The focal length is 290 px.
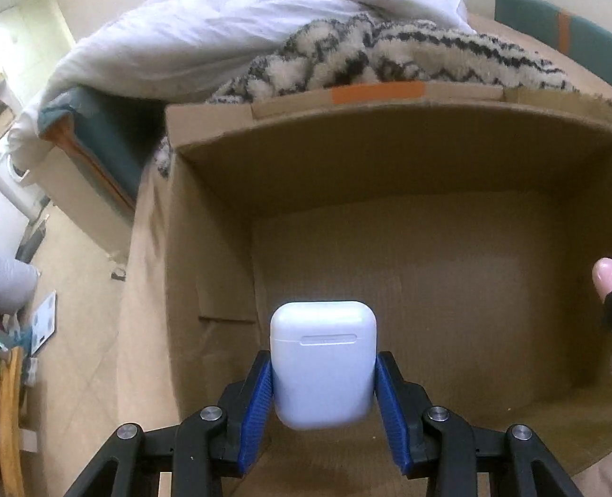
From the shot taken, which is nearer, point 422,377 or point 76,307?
point 422,377

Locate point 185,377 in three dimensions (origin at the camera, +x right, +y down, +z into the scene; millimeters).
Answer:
(-53, 54, 109)

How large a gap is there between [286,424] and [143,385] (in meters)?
0.203

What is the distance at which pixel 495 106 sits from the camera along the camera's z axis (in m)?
0.109

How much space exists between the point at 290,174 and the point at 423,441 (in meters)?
0.149

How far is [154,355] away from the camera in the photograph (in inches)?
9.43

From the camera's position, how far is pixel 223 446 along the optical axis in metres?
0.063

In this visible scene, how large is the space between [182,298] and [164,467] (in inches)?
2.98

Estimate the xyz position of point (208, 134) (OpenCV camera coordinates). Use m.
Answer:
(-0.048, -0.057, 0.131)

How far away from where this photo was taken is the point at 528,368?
15.9 centimetres

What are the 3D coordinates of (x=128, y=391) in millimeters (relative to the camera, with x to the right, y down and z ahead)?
(-183, 138, 229)

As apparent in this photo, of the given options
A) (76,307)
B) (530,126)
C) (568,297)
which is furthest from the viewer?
(76,307)

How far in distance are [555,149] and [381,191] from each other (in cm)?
13.1

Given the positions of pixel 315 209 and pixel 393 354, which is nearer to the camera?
pixel 393 354

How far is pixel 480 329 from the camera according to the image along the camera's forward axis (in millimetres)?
177

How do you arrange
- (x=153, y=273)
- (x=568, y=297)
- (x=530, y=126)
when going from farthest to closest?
(x=153, y=273), (x=568, y=297), (x=530, y=126)

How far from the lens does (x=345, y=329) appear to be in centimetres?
10.4

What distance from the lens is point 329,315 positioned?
106 millimetres

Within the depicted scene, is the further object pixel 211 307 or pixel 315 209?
pixel 315 209

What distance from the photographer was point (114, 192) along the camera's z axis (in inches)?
15.40

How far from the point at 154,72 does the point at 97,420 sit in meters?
1.011

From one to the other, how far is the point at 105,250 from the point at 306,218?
0.913 meters

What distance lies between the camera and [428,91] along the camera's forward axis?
26.1cm
